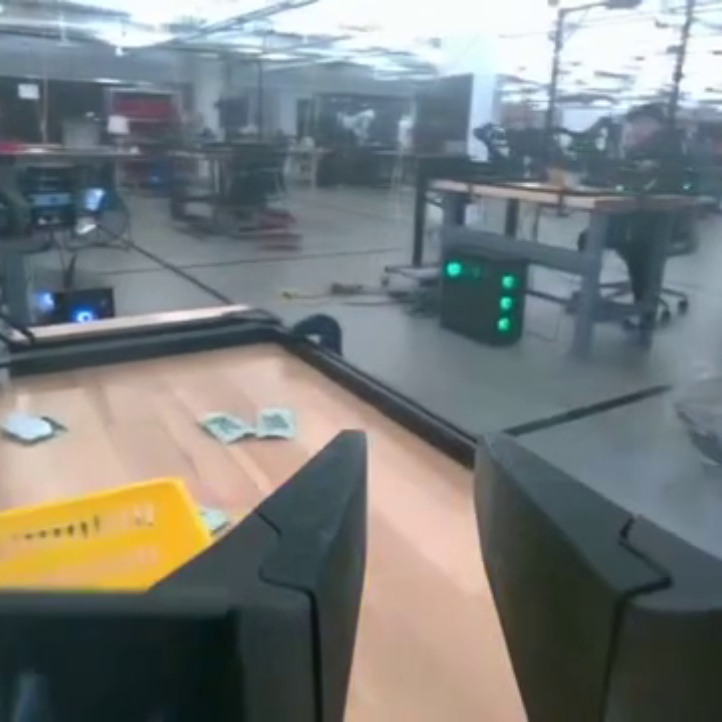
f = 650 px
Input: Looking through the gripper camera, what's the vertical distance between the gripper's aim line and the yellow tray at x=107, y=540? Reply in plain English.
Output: You need 167 mm down.
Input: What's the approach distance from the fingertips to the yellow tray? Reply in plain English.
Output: Approx. 208 mm.
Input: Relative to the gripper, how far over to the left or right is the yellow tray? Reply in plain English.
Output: 150 mm to the left, more or less.
